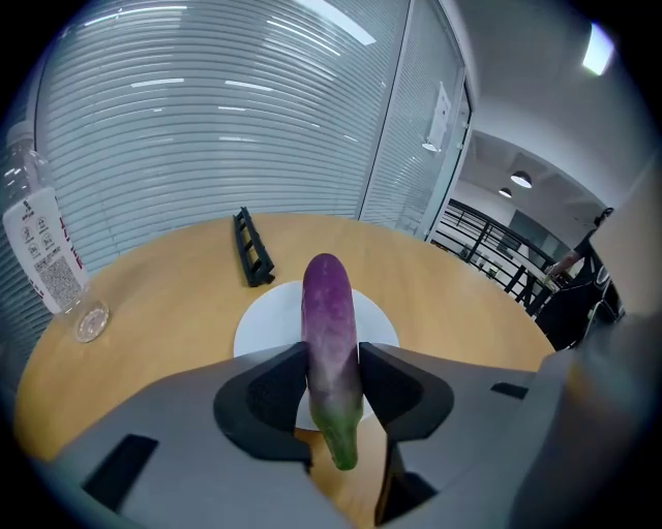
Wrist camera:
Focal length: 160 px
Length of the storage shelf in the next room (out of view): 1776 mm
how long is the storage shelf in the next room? The storage shelf is 1776 mm long.
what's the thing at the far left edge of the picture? a clear plastic bottle
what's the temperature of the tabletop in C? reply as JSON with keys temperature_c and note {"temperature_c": null, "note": "can't tell from a photo"}
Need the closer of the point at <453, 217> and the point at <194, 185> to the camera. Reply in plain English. Pretty sure it's the point at <194, 185>.
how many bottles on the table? one
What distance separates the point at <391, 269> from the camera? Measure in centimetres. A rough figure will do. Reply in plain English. The depth is 32 cm.
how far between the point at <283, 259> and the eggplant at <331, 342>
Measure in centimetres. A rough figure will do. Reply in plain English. Just about 21 cm.
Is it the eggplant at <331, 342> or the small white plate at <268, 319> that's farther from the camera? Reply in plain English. Looks like the small white plate.
